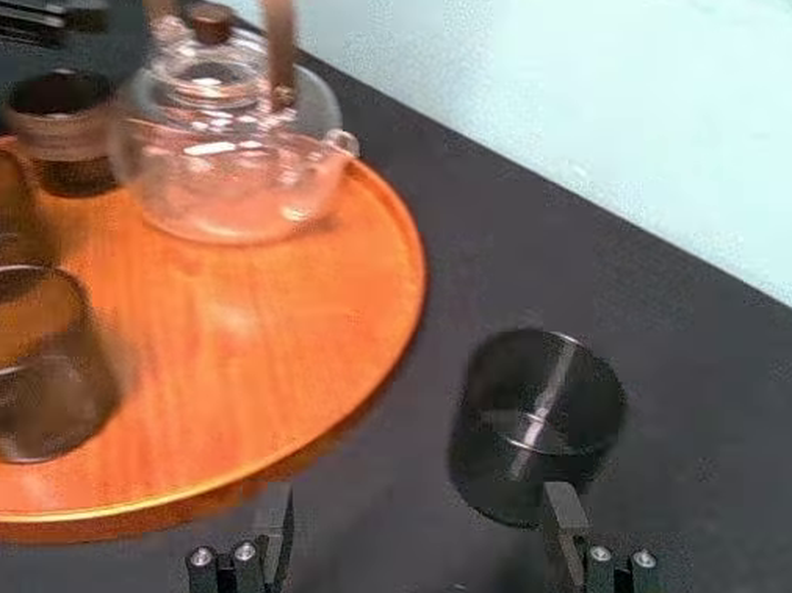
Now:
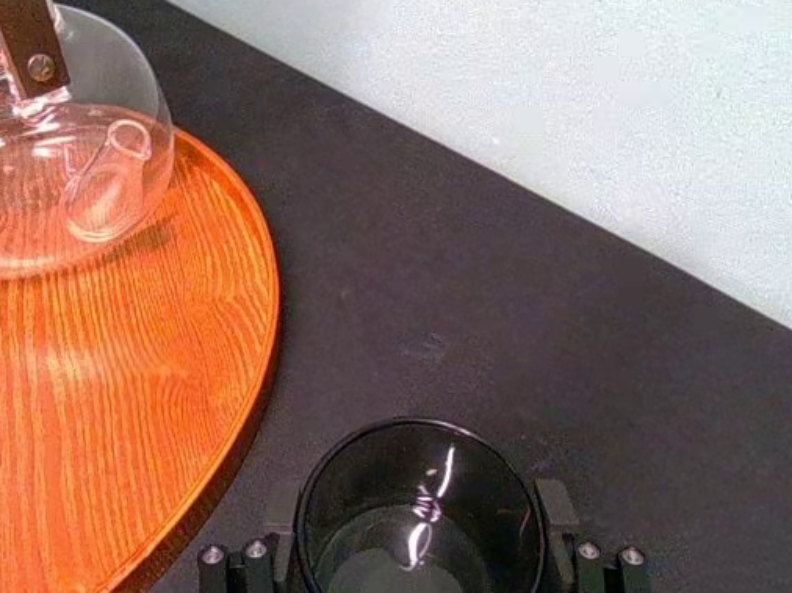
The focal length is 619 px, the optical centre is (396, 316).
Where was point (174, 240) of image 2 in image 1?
[339, 228]
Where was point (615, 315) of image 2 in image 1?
[675, 302]
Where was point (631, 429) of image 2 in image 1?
[685, 378]
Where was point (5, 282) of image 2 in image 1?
[224, 246]
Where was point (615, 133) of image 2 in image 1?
[679, 165]
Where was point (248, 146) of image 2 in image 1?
[387, 168]
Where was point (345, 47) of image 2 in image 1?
[464, 98]
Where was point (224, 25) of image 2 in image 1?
[363, 80]
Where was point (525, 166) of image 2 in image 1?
[605, 191]
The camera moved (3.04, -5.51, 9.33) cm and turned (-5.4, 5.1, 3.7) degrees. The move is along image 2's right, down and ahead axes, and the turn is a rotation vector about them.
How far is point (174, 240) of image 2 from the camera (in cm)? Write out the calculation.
In image 1: (339, 228)
Lens distortion: small
With the camera's turn undone = (339, 228) rotated by (5.4, -5.1, -3.7) degrees = (274, 172)
Parallax in x = 274 - 174 = 100 px
Pixels from centre = 274 - 396 = -122 px
Depth = (focal length * move right - pixels from centre * move ahead) / parallax = (619 * 3.04 - (-122) * 9.33) / 100 = (1881.76 - (-1138.26)) / 100 = 3020.02 / 100 = 30.2 cm
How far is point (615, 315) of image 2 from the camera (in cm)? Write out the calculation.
In image 1: (675, 302)
Lens distortion: small
With the camera's turn undone = (675, 302) rotated by (5.4, -5.1, -3.7) degrees = (610, 229)
Parallax in y = 229 - 315 = -86 px
Pixels from centre = 229 - 316 = -87 px
Depth = (focal length * move down - pixels from centre * move ahead) / parallax = (619 * (-5.51) - (-87) * 9.33) / (-86) = (-3410.69 - (-811.71)) / (-86) = -2598.98 / (-86) = 30.2 cm
